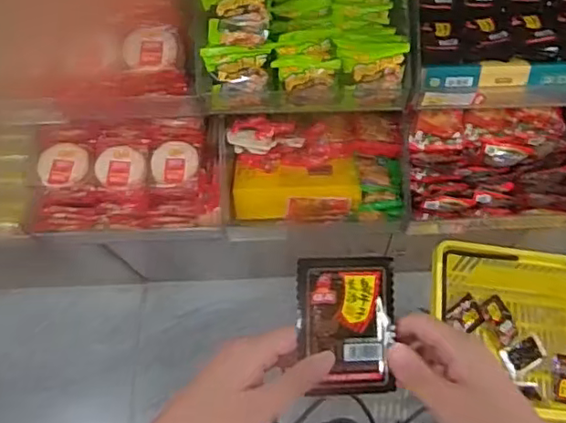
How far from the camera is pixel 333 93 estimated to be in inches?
33.04

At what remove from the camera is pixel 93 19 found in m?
0.85

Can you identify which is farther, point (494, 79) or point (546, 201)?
point (546, 201)

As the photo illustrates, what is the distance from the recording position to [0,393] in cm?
160.7

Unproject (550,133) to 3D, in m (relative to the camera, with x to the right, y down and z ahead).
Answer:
(0.444, -0.129, 0.945)

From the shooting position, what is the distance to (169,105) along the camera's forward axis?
94.1 centimetres

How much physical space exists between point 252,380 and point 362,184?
2.093 feet

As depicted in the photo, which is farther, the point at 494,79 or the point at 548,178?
the point at 548,178

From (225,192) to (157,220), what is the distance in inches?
4.66

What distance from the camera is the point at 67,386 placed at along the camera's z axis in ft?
5.25

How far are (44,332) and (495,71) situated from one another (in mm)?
1334

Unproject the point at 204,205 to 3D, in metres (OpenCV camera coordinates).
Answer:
(-0.125, -0.012, 0.995)

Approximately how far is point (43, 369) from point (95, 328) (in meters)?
0.15

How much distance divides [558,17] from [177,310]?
3.871ft

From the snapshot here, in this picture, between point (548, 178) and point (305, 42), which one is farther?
point (548, 178)

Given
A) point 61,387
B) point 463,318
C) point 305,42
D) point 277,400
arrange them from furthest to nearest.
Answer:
point 61,387
point 463,318
point 305,42
point 277,400

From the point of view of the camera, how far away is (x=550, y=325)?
1227 millimetres

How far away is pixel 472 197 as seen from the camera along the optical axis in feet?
3.16

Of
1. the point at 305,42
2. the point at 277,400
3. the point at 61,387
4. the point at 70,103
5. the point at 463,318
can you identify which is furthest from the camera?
the point at 61,387

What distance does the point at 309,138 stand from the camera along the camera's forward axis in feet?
3.35

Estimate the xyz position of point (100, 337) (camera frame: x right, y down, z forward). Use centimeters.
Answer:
(-45.9, 31.8, 163.7)

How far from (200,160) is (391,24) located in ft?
1.27

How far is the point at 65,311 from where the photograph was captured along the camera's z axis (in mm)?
1673
